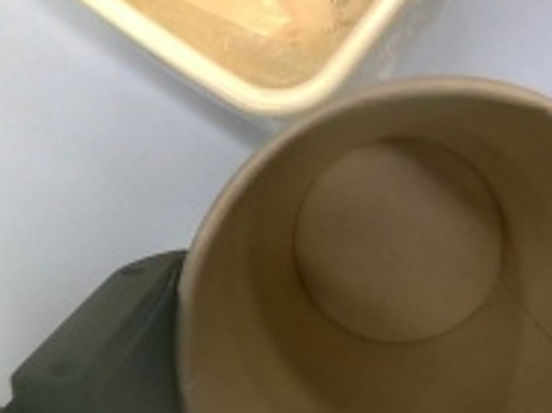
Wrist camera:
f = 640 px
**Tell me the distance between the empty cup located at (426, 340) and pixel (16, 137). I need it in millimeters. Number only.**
293

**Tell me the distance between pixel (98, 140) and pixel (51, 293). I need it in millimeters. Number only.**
96

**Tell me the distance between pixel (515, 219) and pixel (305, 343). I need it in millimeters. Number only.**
60

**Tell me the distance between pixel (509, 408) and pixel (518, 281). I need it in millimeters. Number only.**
39

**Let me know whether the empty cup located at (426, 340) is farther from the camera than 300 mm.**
No

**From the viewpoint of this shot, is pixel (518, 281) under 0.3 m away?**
Yes

